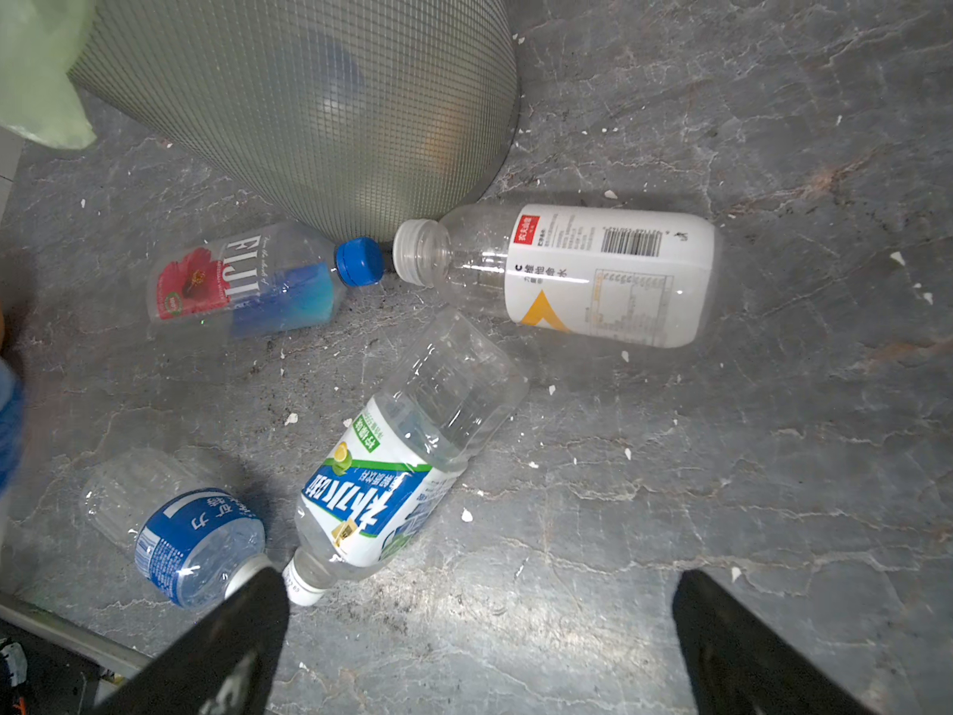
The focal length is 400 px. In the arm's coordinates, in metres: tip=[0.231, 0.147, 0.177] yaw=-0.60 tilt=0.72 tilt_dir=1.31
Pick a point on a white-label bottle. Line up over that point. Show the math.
White-label bottle: pixel (610, 272)
Spot straight below the gripper: (564, 501)
Error right in the picture ≈ 0.034 m
Error up in the picture ≈ 0.112 m
Picture right, in the arm's axes = (cos(yaw), sin(yaw)) = (cos(-0.60), sin(-0.60)) = (0.825, -0.565)
Picture up, in the arm's axes = (-sin(yaw), cos(yaw)) = (0.565, 0.825)
Move = error right · picture right + error up · picture up = 0.034 · (0.825, -0.565) + 0.112 · (0.565, 0.825) = (0.091, 0.073) m
Goal = tip + move = (0.231, 0.147) + (0.091, 0.073) = (0.322, 0.220) m
Distance to move = √(0.091² + 0.073²) = 0.117 m
Lined up already (within 0.02 m)? 0.117 ≥ 0.02, so no
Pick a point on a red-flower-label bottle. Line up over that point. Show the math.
Red-flower-label bottle: pixel (243, 285)
Spot straight below the gripper: (564, 501)
Error right in the picture ≈ -0.201 m
Error up in the picture ≈ 0.129 m
Picture right, in the arm's axes = (cos(yaw), sin(yaw)) = (cos(-0.60), sin(-0.60)) = (0.825, -0.565)
Picture up, in the arm's axes = (-sin(yaw), cos(yaw)) = (0.565, 0.825)
Move = error right · picture right + error up · picture up = -0.201 · (0.825, -0.565) + 0.129 · (0.565, 0.825) = (-0.093, 0.220) m
Goal = tip + move = (0.231, 0.147) + (-0.093, 0.220) = (0.138, 0.367) m
Distance to move = √((-0.093)² + 0.220²) = 0.239 m
Lined up already (within 0.02 m)? 0.239 ≥ 0.02, so no
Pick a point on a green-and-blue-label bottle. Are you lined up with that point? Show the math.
Green-and-blue-label bottle: pixel (394, 471)
Spot straight below the gripper: (564, 501)
Error right in the picture ≈ -0.086 m
Error up in the picture ≈ 0.019 m
Picture right, in the arm's axes = (cos(yaw), sin(yaw)) = (cos(-0.60), sin(-0.60)) = (0.825, -0.565)
Picture up, in the arm's axes = (-sin(yaw), cos(yaw)) = (0.565, 0.825)
Move = error right · picture right + error up · picture up = -0.086 · (0.825, -0.565) + 0.019 · (0.565, 0.825) = (-0.060, 0.064) m
Goal = tip + move = (0.231, 0.147) + (-0.060, 0.064) = (0.171, 0.211) m
Distance to move = √((-0.060)² + 0.064²) = 0.088 m
Lined up (within 0.02 m)? 0.088 ≥ 0.02, so no
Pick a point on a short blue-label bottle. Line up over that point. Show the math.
Short blue-label bottle: pixel (195, 546)
Spot straight below the gripper: (564, 501)
Error right in the picture ≈ -0.230 m
Error up in the picture ≈ -0.029 m
Picture right, in the arm's axes = (cos(yaw), sin(yaw)) = (cos(-0.60), sin(-0.60)) = (0.825, -0.565)
Picture up, in the arm's axes = (-sin(yaw), cos(yaw)) = (0.565, 0.825)
Move = error right · picture right + error up · picture up = -0.230 · (0.825, -0.565) + (-0.029) · (0.565, 0.825) = (-0.206, 0.106) m
Goal = tip + move = (0.231, 0.147) + (-0.206, 0.106) = (0.025, 0.253) m
Distance to move = √((-0.206)² + 0.106²) = 0.232 m
Lined up already (within 0.02 m)? 0.232 ≥ 0.02, so no
